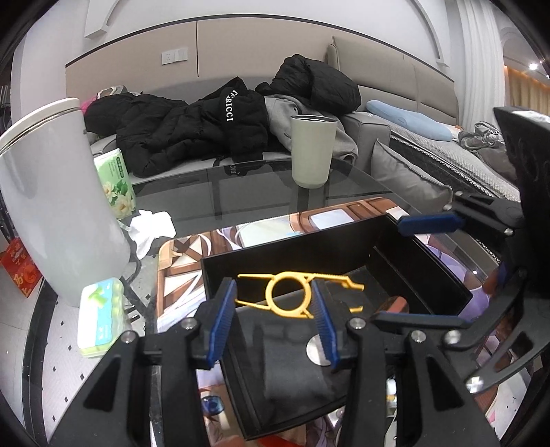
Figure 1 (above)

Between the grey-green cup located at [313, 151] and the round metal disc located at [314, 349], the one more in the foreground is the round metal disc.
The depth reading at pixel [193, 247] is two hundred fifty-seven millimetres.
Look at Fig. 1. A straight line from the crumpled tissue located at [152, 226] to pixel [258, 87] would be one thousand fifty-two millimetres long.
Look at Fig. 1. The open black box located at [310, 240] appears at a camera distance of one hundred sixty-five millimetres.
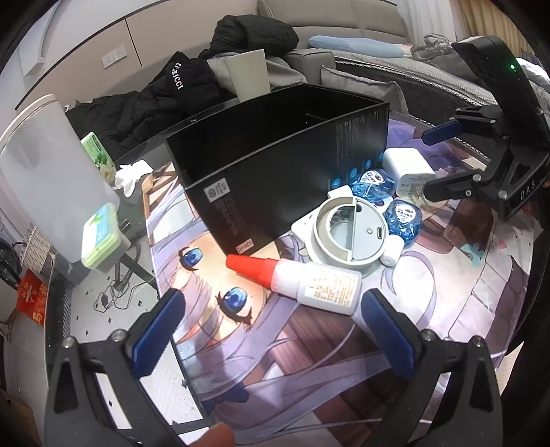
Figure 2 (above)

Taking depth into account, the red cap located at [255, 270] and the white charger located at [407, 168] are one hundred forty-eight millimetres apart.
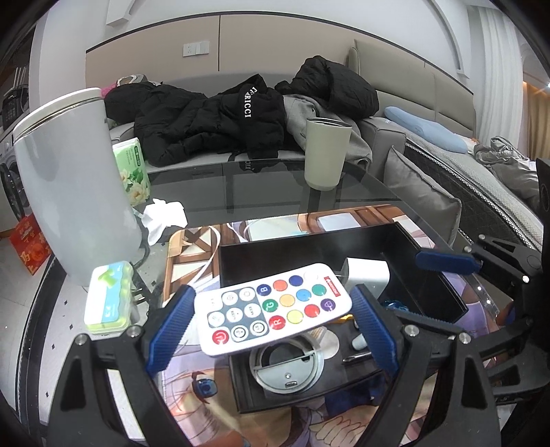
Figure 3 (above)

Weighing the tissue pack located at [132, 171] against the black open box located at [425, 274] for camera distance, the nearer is the black open box.
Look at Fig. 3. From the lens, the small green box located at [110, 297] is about one hundred forty-six millimetres away.
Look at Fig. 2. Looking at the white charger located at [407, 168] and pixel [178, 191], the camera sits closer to the white charger located at [407, 168].
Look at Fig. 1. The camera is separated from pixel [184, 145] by six hundred sixty-nine millimetres.
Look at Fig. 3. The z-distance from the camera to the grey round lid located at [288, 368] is one hundred twenty-six millimetres.
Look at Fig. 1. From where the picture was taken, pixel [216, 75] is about one thousand forty-seven millimetres away.
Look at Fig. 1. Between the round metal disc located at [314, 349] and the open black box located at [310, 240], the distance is ninety-two millimetres.
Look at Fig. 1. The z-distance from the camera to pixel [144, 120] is seven hundred two millimetres.
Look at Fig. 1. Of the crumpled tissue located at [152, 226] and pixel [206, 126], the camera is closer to the crumpled tissue located at [152, 226].
